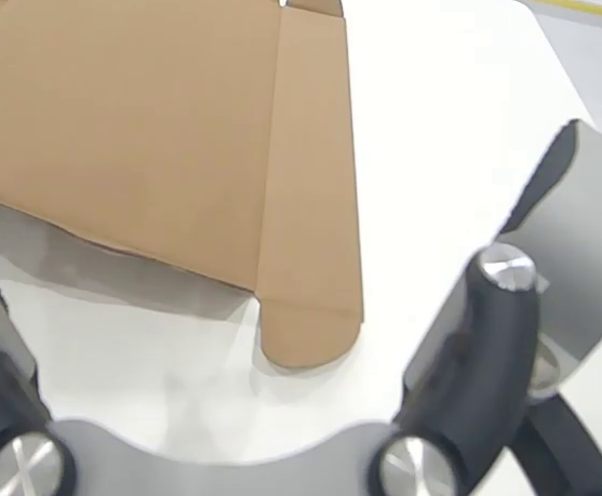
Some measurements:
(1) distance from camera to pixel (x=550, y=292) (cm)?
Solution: 9
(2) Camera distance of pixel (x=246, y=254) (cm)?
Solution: 31
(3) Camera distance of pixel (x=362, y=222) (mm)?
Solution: 363
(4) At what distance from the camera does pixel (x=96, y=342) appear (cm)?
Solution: 28
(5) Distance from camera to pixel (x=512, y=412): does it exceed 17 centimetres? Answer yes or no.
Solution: no
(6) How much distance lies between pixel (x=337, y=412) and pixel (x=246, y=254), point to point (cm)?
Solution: 10
